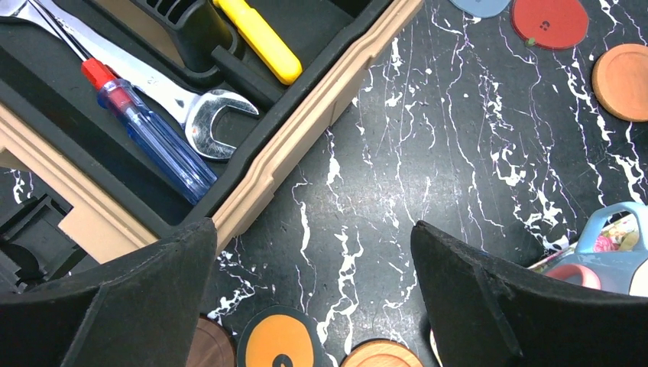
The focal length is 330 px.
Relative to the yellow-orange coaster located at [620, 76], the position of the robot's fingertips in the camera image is lower.
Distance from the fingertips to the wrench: 4.7 inches.
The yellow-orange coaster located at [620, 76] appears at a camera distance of 14.3 inches.
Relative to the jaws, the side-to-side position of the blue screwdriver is 3.4 inches left.
